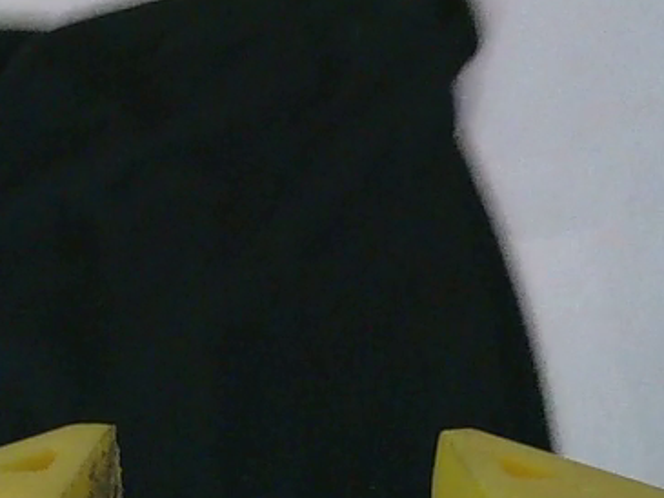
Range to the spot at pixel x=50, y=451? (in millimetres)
It's about 81 mm away.
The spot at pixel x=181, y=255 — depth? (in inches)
It's 10.7 in away.
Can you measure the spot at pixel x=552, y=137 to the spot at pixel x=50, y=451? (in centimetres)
The distance is about 22.8 cm.
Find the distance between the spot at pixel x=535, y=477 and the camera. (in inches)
I'd say 3.2 in.
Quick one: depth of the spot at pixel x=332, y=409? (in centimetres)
25.8 cm, roughly.
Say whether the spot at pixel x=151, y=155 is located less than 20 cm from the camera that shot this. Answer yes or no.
no
